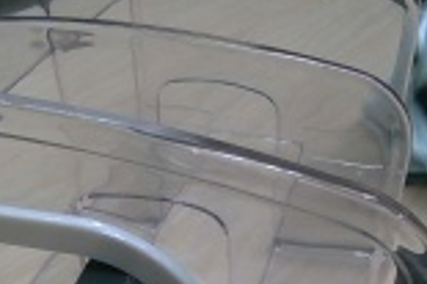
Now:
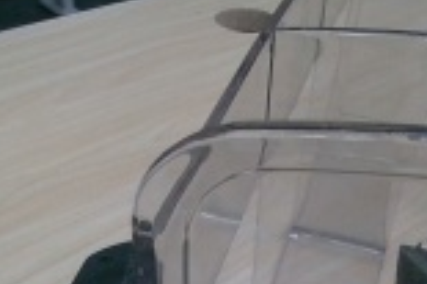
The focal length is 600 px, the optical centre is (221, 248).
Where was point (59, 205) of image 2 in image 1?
out of view
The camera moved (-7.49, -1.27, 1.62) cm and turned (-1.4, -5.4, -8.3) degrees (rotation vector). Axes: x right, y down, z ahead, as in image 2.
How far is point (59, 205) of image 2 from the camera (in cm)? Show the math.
Match in image 1: out of view, so can't triangulate
Estimated depth ≈ 28.6 cm
